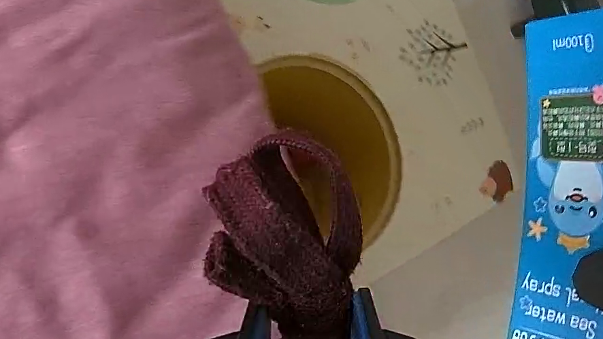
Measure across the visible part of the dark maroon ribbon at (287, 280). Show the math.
True size ≈ 3.7 cm
Edges: (209, 280), (350, 280)
Apparent size = 350 − 209 = 141 px
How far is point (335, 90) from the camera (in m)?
0.596
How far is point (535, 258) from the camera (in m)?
0.144
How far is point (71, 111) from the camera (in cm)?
19.7
